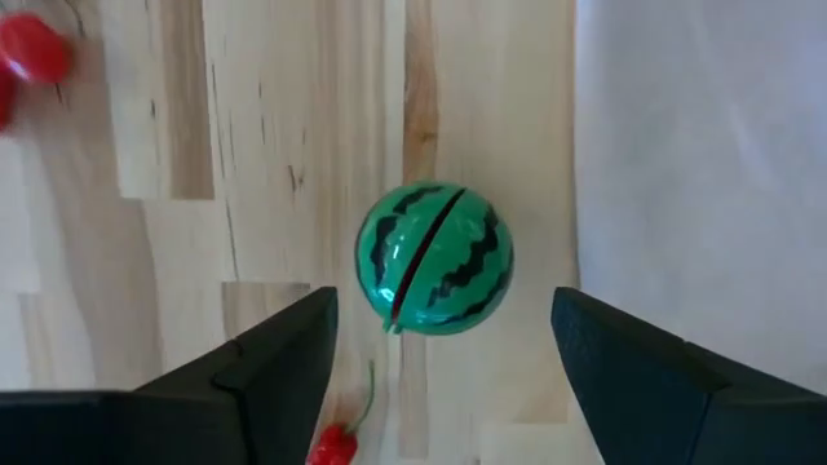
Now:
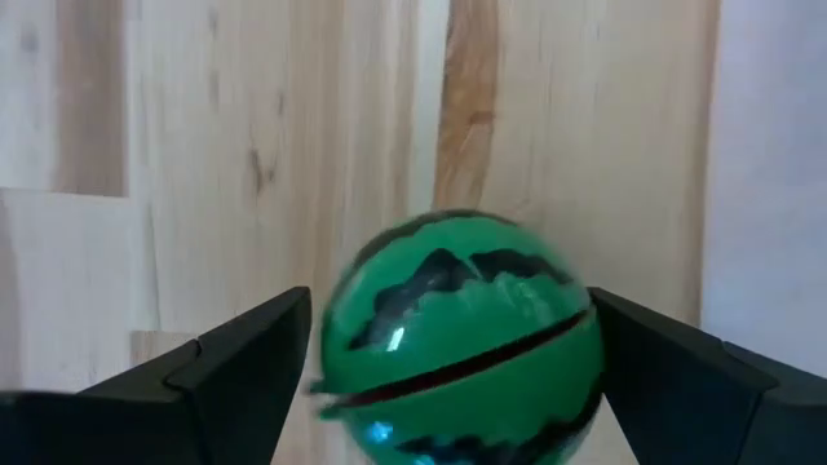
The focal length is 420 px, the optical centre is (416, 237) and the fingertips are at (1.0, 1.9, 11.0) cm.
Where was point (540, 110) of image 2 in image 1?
[466, 130]
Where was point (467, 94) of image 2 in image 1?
[419, 123]
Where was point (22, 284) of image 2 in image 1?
[156, 257]
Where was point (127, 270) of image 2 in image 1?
[217, 244]
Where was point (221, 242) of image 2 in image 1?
[273, 222]
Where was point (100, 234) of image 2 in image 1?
[199, 223]
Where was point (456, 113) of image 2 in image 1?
[413, 134]
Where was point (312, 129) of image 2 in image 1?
[324, 150]
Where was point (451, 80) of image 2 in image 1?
[409, 114]
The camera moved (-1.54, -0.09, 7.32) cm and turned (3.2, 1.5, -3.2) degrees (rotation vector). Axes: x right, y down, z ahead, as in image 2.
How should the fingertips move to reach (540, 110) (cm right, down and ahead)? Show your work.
Same point in image 1: (466, 130)
Lens distortion: small
Corrected for the turn = (466, 130) rotated by (-3.2, -1.5, 3.2) degrees = (459, 158)
Shift in x = 459 - 540 = -81 px
Pixels from centre = 459 - 416 = 43 px
Depth = (focal length * move right - pixels from centre * move ahead) / shift = (420 * (-1.54) - 43 * 7.32) / (-81) = (-646.8 - 314.76) / (-81) = -961.56 / (-81) = 11.9 cm
Right of the camera = (x - centre x) * depth / focal length = (540 - 416) * 11.9 / 420 = 3.5 cm
Down from the camera = (y - centre y) * depth / focal length = (110 - 237) * 11.9 / 420 = -3.6 cm
From the fingertips = (right, down, depth) - fingertips = (3.5, -3.6, 11.9) - (1.0, 1.9, 11.0) = (2.5, -5.5, 0.9) cm
If I closed now, would that point be between the fingertips? no
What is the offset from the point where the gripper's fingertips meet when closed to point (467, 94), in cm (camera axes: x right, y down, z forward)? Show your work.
Same point in image 1: (419, 123)
Lens distortion: small
Corrected for the turn = (419, 123) rotated by (-3.2, -1.5, 3.2) degrees = (414, 148)
Shift in y = 148 - 94 = 54 px
Pixels from centre = 148 - 237 = -89 px
Depth = (focal length * move down - pixels from centre * move ahead) / shift = (420 * (-0.09) - (-89) * 7.32) / 54 = (-37.8 - (-651.48)) / 54 = 613.68 / 54 = 11.4 cm
Right of the camera = (x - centre x) * depth / focal length = (467 - 416) * 11.4 / 420 = 1.4 cm
Down from the camera = (y - centre y) * depth / focal length = (94 - 237) * 11.4 / 420 = -3.9 cm
From the fingertips = (right, down, depth) - fingertips = (1.4, -3.9, 11.4) - (1.0, 1.9, 11.0) = (0.4, -5.8, 0.4) cm
If I closed now, would that point be between the fingertips? no
